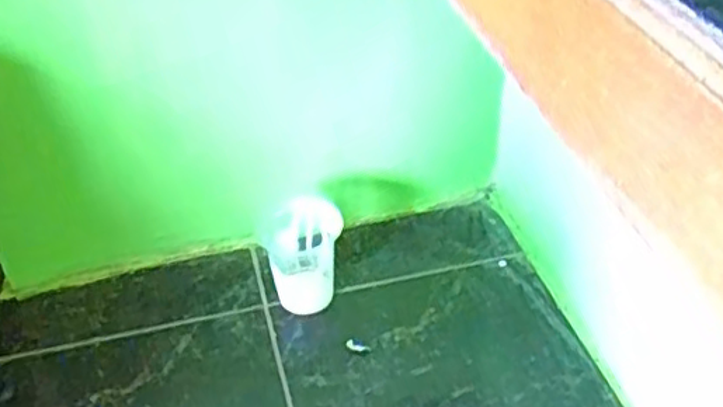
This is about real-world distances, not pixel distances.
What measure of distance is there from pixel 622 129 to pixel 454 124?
65.7 cm

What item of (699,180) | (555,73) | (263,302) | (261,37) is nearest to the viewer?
(699,180)

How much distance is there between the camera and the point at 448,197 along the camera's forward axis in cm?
99.4

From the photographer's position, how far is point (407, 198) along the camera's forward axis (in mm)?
979

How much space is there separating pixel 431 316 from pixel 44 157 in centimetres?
47.5

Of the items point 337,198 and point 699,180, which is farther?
point 337,198

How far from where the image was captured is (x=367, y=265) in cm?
92.5

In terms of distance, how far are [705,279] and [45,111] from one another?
30.01 inches

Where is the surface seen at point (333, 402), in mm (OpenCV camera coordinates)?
(-27, 193, 773)

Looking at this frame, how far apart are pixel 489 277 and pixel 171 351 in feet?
1.170

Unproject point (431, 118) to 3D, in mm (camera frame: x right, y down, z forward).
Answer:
(79, -96, 933)

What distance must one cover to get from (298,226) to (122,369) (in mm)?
239

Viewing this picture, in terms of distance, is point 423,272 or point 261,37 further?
point 423,272

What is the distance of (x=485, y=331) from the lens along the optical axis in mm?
839

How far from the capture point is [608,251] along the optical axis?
0.862 meters

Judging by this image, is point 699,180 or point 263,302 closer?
point 699,180

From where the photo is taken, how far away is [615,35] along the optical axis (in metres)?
0.296

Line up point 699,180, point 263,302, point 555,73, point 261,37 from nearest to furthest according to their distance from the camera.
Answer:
point 699,180
point 555,73
point 261,37
point 263,302

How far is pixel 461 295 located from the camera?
0.884m

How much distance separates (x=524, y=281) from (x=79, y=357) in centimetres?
49.2

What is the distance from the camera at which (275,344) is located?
841 mm

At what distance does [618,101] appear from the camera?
29.7 centimetres

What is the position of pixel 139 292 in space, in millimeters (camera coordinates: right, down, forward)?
(-256, 103, 912)
